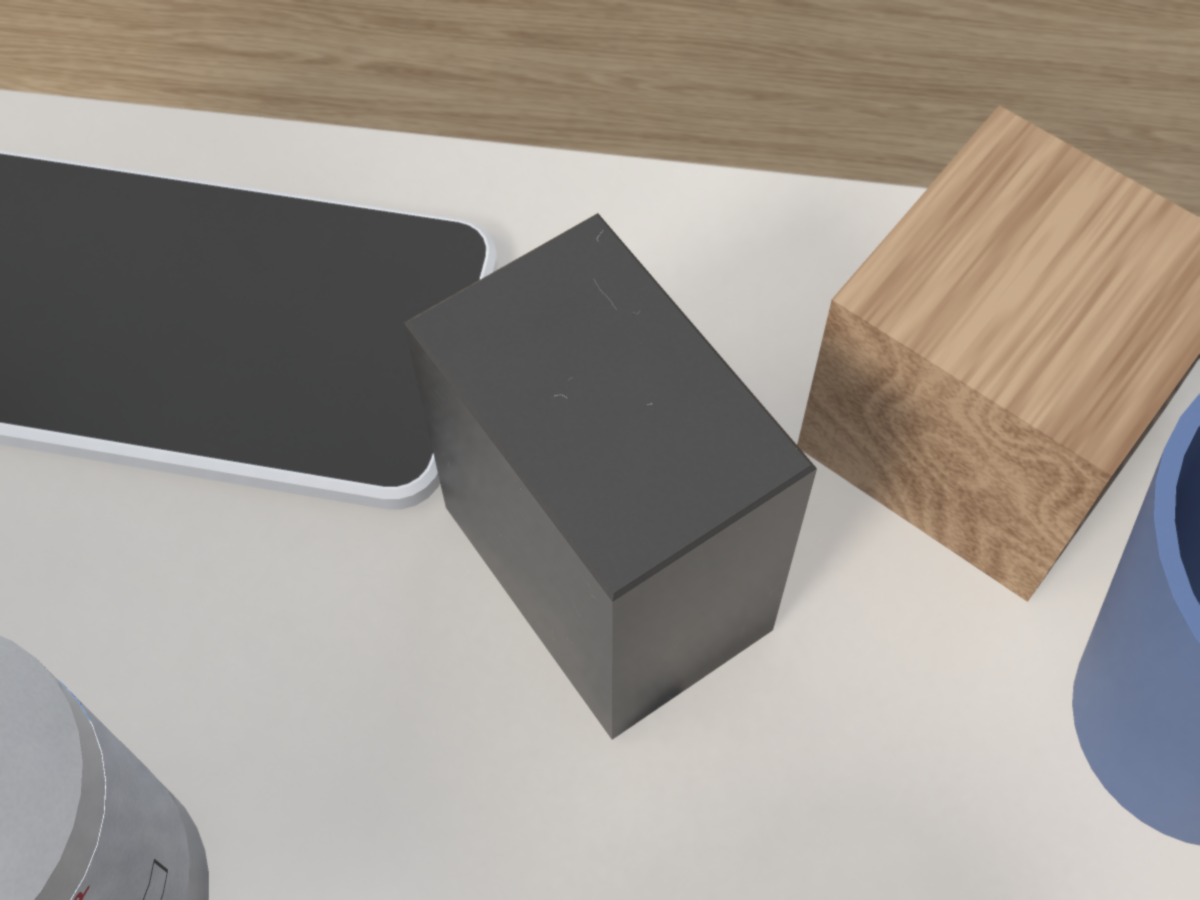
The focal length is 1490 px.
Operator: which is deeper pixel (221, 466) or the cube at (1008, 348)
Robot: pixel (221, 466)
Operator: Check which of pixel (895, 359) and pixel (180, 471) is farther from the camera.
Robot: pixel (180, 471)
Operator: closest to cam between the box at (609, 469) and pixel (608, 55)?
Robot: the box at (609, 469)
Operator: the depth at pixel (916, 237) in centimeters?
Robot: 27.3 cm
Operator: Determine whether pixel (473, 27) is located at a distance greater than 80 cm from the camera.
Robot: yes
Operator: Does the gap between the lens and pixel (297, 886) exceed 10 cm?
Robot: yes
